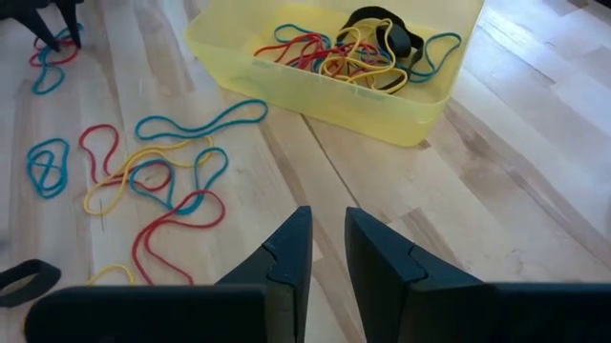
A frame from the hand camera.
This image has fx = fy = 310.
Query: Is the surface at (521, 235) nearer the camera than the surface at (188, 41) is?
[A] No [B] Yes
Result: B
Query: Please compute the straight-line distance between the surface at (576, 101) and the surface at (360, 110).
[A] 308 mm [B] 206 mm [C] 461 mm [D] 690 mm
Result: B
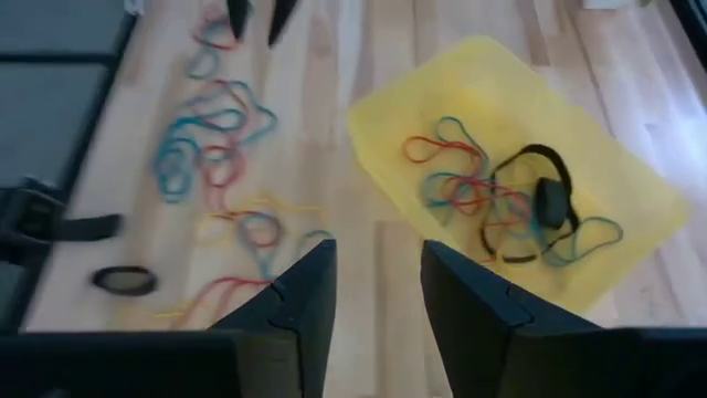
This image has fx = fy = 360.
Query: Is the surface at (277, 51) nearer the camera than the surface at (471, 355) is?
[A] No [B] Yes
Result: A
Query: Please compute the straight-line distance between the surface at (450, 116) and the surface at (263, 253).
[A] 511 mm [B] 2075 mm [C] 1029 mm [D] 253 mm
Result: D
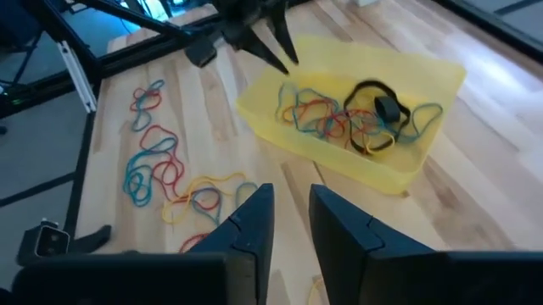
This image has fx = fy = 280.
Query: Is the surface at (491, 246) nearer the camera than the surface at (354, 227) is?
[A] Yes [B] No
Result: B
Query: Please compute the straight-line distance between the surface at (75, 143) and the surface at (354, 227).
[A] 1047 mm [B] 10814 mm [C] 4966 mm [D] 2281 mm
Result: D
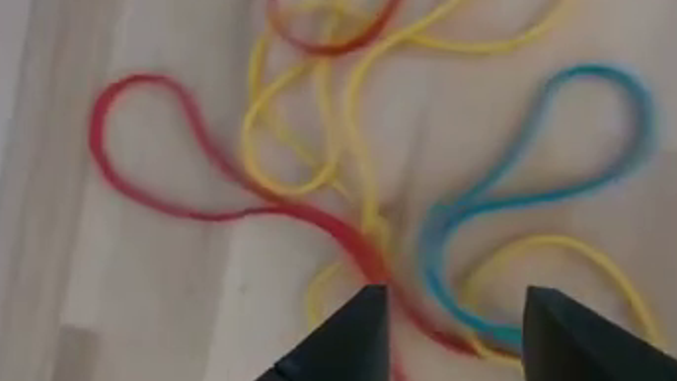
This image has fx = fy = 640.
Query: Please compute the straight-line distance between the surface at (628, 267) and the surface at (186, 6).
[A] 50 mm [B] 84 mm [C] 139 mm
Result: C
